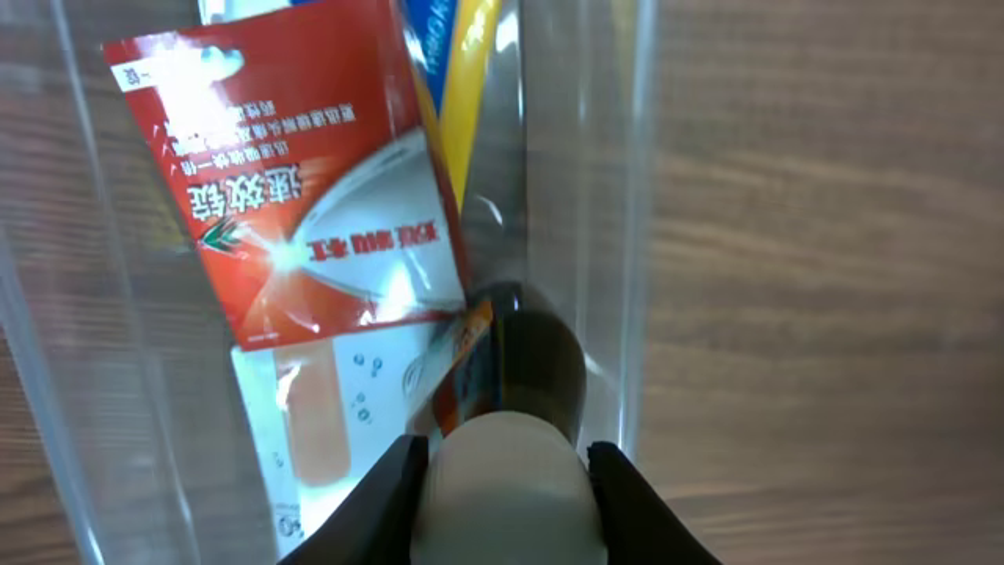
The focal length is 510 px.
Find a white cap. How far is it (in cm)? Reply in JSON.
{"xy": [507, 507], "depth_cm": 7.0}
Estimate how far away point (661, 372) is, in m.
0.24
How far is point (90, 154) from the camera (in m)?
0.18
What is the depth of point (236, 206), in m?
0.13
